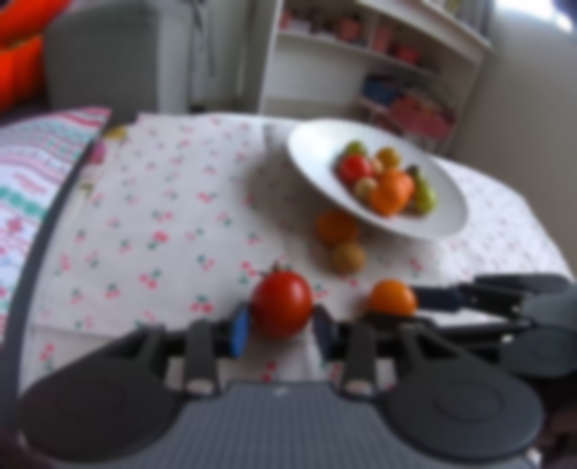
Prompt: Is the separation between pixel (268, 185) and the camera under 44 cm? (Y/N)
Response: Y

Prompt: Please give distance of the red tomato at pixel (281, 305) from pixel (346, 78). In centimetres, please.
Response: 142.6 cm

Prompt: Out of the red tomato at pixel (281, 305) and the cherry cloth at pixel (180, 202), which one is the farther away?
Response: the cherry cloth

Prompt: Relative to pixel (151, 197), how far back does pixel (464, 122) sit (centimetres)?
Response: 79.2 cm

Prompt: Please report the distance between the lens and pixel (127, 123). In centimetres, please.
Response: 31.6 cm

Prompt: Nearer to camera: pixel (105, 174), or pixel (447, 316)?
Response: pixel (447, 316)

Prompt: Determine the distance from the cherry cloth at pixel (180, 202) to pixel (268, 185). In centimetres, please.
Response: 9.0 cm

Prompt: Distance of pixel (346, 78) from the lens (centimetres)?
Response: 117.9 cm

